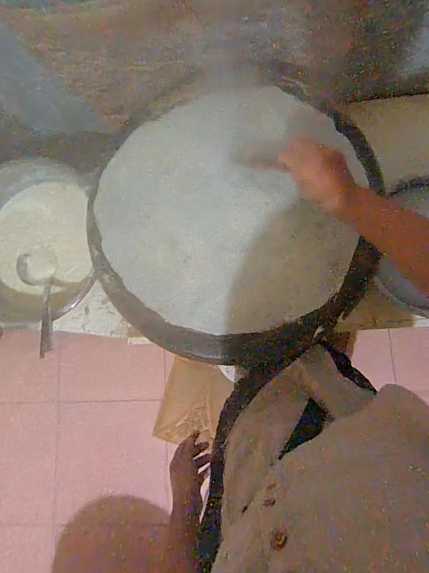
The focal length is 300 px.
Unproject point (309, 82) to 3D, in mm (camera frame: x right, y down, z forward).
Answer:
(176, -381, 505)

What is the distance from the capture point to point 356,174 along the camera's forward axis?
481 mm

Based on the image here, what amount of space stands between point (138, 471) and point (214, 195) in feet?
3.44

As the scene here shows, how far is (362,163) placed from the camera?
482 millimetres

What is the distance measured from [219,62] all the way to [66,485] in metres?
1.16

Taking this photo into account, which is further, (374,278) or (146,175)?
(146,175)

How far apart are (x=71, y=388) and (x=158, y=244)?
0.68m

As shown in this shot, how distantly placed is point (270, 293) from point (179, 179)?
0.26 meters

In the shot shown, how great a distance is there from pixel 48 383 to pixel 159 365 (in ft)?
1.44

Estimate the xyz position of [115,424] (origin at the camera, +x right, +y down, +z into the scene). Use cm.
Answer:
(-32.7, 45.0, 112.3)

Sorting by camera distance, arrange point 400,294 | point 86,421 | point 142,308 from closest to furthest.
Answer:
point 400,294 → point 142,308 → point 86,421

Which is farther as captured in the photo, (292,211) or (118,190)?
(118,190)

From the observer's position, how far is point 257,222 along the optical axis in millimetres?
511

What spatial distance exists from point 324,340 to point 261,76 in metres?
0.49

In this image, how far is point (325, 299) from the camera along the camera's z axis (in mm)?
490

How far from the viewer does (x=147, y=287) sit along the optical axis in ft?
1.78

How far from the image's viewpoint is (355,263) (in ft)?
1.59

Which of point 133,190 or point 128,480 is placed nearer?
point 133,190

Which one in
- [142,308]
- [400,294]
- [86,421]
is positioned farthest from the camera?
[86,421]

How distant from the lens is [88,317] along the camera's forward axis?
0.86 m

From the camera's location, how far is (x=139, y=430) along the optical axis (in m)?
1.18

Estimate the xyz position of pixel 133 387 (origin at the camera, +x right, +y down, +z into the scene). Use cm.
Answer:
(-28.8, 35.2, 118.3)

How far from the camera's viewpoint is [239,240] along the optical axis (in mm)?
520
